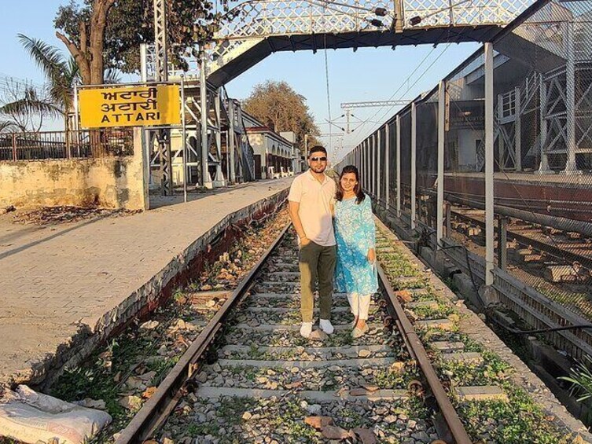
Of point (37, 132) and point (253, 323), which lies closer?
point (253, 323)

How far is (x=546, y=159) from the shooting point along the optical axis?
190 inches

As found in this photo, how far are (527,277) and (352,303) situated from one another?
5.49 feet

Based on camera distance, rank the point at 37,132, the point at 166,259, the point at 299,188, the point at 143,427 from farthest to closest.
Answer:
the point at 37,132 > the point at 166,259 > the point at 299,188 > the point at 143,427

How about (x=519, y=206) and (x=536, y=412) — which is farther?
(x=519, y=206)

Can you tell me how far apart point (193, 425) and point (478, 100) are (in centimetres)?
531

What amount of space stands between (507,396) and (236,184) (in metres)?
29.9

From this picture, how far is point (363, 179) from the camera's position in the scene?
26.3 m

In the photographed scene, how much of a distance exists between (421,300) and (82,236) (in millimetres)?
6611

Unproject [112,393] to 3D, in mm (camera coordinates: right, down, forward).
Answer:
(-1356, 1269, 4335)

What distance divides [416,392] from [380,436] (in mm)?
660

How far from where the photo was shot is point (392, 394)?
4188 millimetres

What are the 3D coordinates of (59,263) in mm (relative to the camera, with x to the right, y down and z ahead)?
(-3267, 575, 8084)

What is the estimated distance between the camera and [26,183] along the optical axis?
47.2 feet

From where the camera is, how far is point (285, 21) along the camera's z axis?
25.2 metres

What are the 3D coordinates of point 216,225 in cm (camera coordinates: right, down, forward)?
(-149, 7, 1097)

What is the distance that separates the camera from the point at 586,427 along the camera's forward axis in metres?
3.74

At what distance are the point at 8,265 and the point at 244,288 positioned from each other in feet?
11.0

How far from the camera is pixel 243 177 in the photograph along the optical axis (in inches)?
1506

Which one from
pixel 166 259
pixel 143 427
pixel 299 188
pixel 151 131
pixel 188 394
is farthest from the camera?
pixel 151 131

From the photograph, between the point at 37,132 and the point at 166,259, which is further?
the point at 37,132

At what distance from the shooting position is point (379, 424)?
3744 mm

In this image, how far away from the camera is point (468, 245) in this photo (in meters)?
7.81
